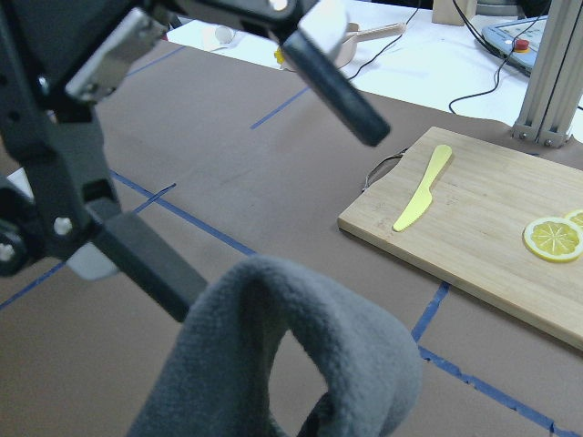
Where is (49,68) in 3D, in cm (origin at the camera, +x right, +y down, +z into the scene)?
(-9.4, -5.7, 16.2)

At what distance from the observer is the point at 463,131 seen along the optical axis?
62.7cm

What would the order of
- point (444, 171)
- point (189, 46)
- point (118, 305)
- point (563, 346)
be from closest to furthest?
1. point (563, 346)
2. point (118, 305)
3. point (444, 171)
4. point (189, 46)

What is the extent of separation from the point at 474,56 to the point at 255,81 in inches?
21.97

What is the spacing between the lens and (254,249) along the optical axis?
1.666ft

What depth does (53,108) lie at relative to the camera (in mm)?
171

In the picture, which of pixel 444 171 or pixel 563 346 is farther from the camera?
pixel 444 171

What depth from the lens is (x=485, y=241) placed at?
17.94 inches

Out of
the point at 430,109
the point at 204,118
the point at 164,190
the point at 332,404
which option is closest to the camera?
the point at 332,404

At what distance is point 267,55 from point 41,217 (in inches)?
41.54

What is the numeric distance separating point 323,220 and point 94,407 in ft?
1.03

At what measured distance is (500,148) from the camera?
56.7cm

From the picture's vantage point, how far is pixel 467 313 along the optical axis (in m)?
0.41

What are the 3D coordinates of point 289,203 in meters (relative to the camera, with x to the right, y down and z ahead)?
(-0.005, -0.018, 0.562)

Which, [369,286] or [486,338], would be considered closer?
[486,338]

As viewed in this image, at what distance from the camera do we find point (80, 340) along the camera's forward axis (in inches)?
17.43

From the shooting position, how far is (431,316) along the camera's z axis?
0.42 metres

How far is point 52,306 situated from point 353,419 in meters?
0.47

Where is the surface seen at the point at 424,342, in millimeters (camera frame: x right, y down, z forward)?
(124, 118, 397)

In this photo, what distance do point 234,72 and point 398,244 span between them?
22.78 inches

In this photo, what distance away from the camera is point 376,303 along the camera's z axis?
43.4 centimetres

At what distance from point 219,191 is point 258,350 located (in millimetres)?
465
